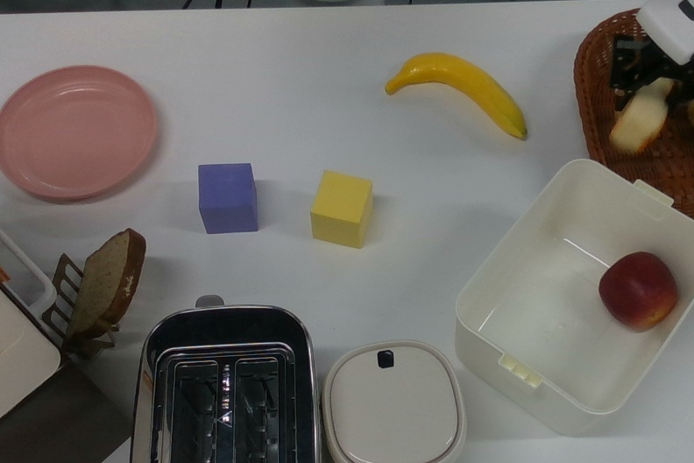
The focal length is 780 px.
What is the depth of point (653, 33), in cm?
70.5
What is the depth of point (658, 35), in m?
0.700
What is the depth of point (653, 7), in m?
0.697
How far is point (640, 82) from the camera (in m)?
0.840
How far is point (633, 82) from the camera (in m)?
0.849
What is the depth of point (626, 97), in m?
0.877
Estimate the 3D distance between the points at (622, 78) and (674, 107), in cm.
7.7
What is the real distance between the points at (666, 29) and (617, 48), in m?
0.120
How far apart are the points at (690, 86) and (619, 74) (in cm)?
7.7
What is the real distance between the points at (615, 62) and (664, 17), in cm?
12.8
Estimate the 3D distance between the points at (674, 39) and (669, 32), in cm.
0.8
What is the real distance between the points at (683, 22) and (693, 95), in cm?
18.8
